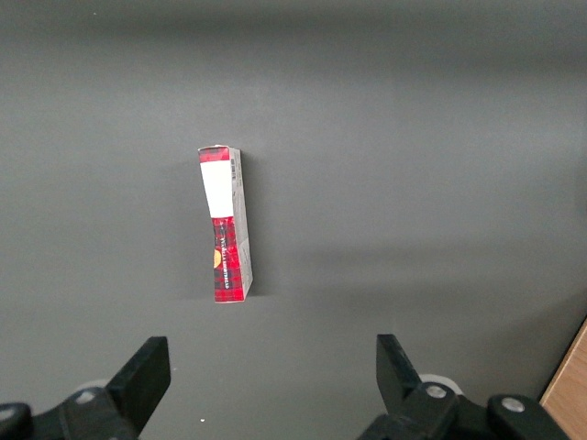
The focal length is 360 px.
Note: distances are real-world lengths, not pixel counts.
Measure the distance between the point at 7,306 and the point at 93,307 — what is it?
133mm

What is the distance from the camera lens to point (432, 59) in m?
0.49

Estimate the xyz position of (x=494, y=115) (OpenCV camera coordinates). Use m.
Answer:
(0.284, -0.156, 0.506)

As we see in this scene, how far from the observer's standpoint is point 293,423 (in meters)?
0.61

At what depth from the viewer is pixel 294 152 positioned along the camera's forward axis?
514 mm

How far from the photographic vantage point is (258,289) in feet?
1.85

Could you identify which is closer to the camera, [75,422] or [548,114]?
[75,422]

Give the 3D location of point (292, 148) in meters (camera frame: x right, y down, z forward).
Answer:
(-0.006, -0.109, 0.513)

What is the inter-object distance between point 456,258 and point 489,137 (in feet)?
0.60

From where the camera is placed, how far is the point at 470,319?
566 millimetres

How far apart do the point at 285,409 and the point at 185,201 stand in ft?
1.27

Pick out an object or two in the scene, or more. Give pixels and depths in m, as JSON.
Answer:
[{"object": "red-and-grey carton", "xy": [226, 225], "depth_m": 0.470}]

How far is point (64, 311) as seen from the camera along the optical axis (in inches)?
22.09

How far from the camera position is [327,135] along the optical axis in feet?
1.67

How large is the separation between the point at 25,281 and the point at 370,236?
539 mm

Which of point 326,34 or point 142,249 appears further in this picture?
point 142,249

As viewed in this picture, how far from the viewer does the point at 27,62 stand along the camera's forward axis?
0.49 metres
